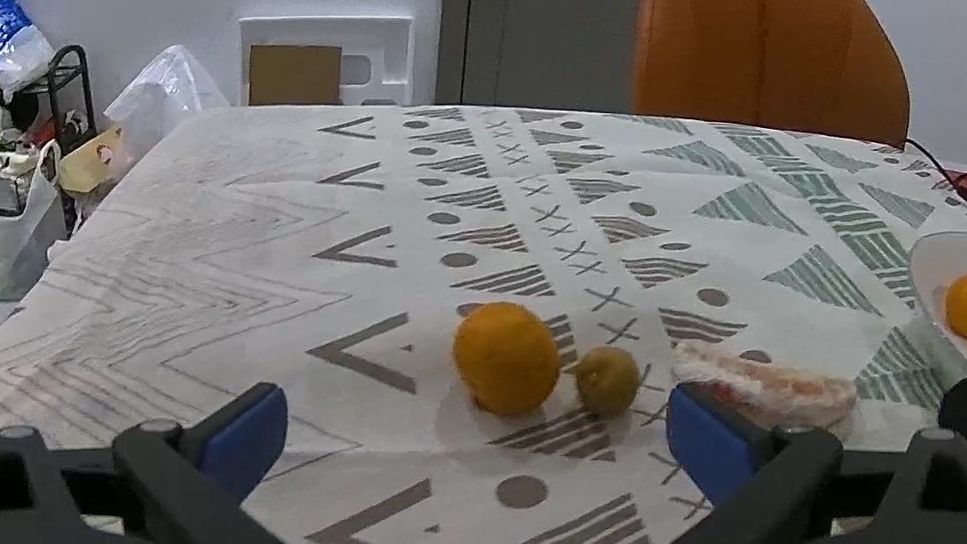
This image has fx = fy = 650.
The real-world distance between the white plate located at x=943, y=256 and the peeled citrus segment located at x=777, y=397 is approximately 186 millimetres.
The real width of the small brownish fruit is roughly 26 millimetres.
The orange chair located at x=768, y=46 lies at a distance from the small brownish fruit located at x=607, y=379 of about 728 millimetres.
